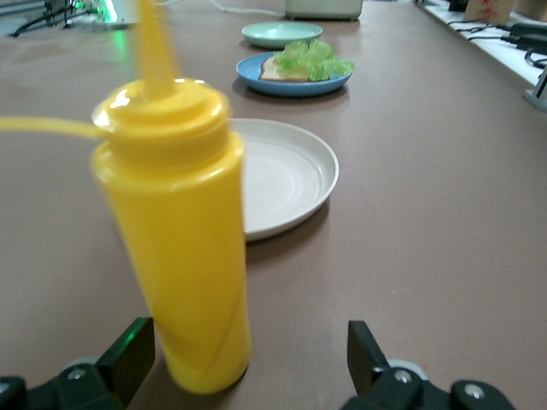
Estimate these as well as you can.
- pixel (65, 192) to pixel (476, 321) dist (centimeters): 36.0
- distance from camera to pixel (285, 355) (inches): 7.4
